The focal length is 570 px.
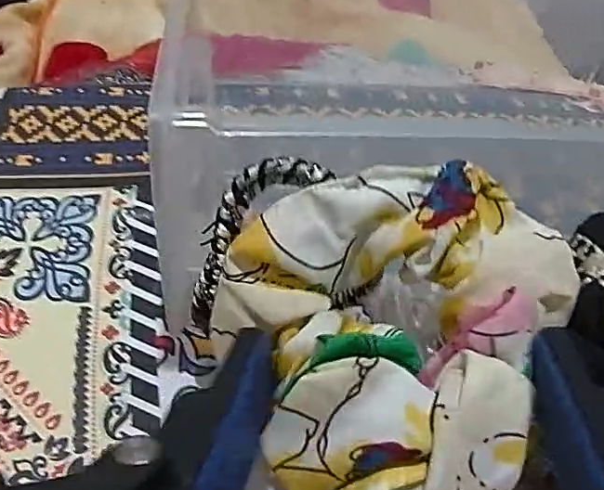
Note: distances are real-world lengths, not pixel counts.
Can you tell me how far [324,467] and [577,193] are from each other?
4.53 inches

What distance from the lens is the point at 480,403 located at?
0.095 meters

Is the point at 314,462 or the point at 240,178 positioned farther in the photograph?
the point at 240,178

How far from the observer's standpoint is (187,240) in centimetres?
14.6

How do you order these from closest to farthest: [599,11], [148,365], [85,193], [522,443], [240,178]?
[522,443]
[240,178]
[148,365]
[85,193]
[599,11]

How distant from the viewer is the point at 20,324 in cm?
16.6

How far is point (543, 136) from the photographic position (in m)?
0.141

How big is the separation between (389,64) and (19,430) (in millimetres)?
241

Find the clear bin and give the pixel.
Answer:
[479,146]

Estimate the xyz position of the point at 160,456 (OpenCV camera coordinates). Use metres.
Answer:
(-0.022, 0.032, 0.081)

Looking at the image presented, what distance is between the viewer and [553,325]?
110 millimetres

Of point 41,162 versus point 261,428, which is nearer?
point 261,428

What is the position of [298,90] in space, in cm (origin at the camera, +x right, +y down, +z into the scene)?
(-0.3, -7.6, 27.6)

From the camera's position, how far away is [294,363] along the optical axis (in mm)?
110

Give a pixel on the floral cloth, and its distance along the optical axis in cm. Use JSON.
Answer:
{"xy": [404, 341], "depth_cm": 11.0}

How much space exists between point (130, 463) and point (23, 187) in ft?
0.542

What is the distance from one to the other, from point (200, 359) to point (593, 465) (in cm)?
12.0

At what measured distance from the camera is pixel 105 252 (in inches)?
7.58

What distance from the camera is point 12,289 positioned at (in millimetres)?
175
